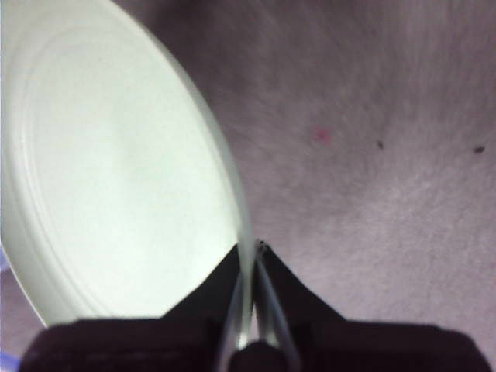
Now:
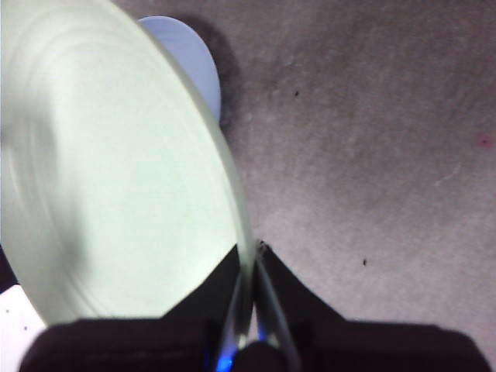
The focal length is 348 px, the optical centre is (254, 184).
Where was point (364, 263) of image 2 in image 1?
hidden
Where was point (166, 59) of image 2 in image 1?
moved
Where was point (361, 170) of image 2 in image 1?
hidden
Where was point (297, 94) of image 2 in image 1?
hidden
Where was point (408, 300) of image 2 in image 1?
hidden
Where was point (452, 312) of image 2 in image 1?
hidden
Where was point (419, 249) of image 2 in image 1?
hidden
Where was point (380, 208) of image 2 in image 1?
hidden
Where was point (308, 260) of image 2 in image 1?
hidden
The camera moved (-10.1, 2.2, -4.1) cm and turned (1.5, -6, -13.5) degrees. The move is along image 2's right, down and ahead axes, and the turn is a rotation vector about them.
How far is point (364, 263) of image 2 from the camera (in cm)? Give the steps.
Match in image 1: hidden, so can't triangulate
Depth by eye: about 30.8 cm
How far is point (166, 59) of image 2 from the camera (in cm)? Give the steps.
Match in image 1: it moved, so can't triangulate
Depth by eye: about 10.7 cm
